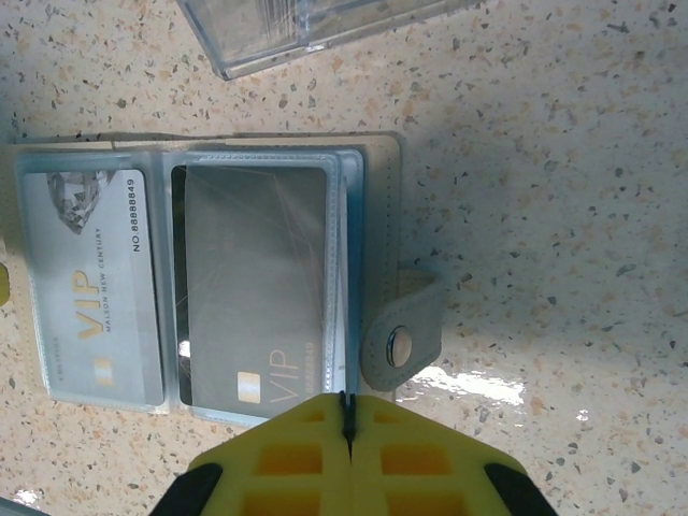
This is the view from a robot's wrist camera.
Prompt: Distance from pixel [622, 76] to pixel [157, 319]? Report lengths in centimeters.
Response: roughly 16.2 centimeters

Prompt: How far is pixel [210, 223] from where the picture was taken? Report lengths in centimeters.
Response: Close to 13.9 centimeters.

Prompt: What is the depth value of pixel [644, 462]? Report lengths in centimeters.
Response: I'd estimate 12.8 centimeters.

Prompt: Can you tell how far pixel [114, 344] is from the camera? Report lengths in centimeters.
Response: 15.6 centimeters.

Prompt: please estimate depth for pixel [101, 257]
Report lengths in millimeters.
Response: Pixel [101, 257] sits about 151 millimeters away.

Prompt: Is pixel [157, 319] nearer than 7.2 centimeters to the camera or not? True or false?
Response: False

